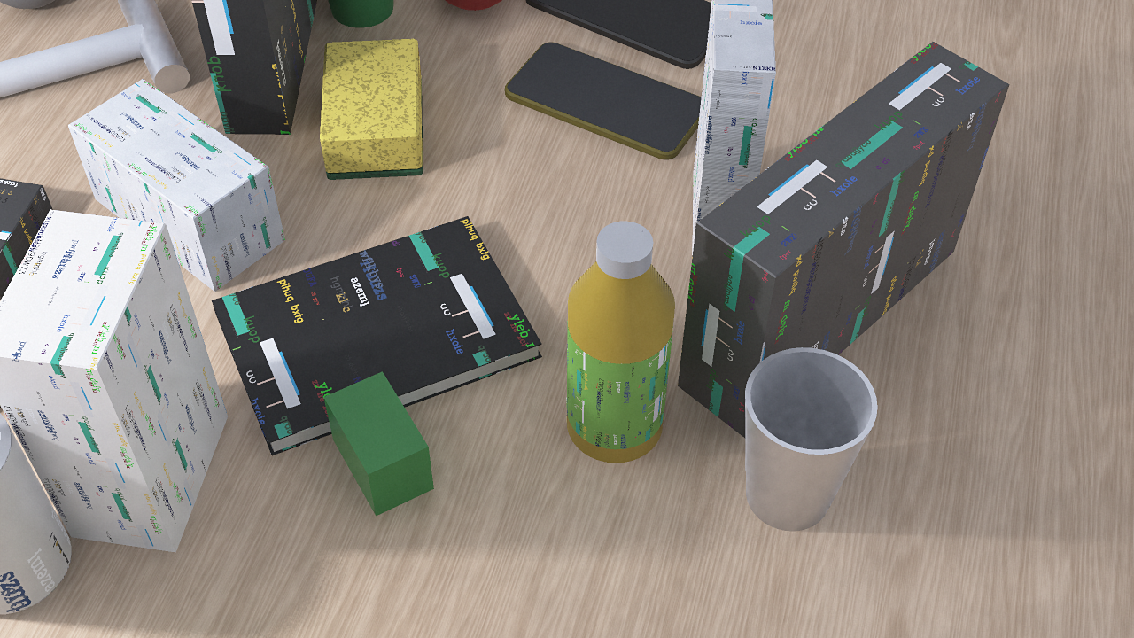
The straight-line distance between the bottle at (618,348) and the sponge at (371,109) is 0.327 m.
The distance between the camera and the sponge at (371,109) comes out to 0.980 m.
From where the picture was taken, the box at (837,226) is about 0.758 m away.
